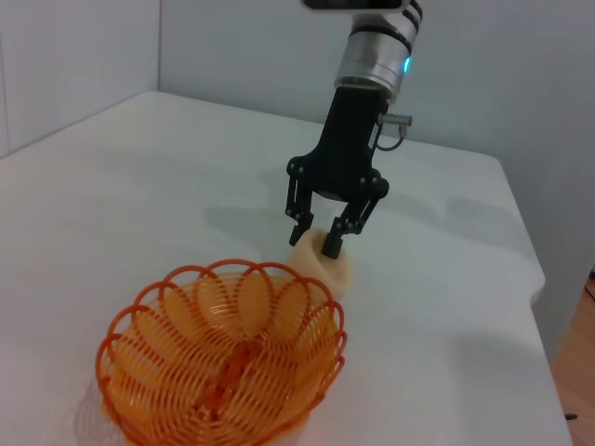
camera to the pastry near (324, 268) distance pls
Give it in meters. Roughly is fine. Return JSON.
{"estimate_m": 0.46}
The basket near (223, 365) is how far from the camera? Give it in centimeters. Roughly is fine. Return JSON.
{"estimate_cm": 36}
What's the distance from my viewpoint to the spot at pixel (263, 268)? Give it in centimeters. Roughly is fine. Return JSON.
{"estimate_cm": 42}
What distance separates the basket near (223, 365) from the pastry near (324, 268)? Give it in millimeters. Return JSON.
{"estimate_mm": 129}
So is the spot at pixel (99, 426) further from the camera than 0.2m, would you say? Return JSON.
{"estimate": true}
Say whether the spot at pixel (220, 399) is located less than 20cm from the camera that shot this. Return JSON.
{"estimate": false}
